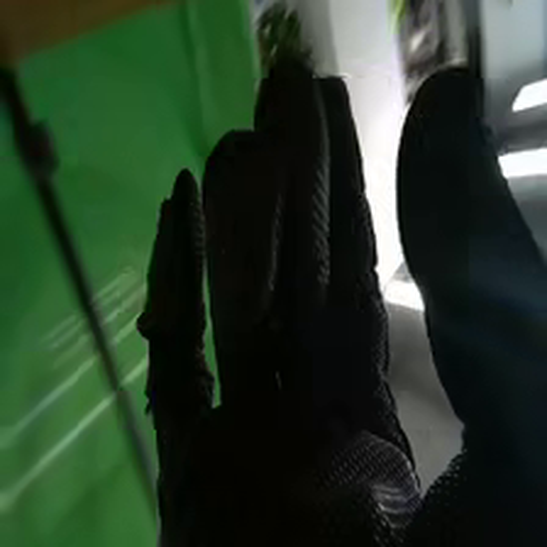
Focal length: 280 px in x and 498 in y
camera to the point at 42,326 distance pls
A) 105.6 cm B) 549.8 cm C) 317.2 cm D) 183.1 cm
A) 105.6 cm

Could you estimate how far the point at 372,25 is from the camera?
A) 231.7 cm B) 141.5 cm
A) 231.7 cm

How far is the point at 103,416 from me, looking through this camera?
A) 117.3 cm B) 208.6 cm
A) 117.3 cm

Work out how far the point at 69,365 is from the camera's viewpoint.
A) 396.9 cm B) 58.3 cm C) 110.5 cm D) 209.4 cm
C) 110.5 cm

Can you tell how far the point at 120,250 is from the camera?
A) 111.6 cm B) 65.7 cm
A) 111.6 cm

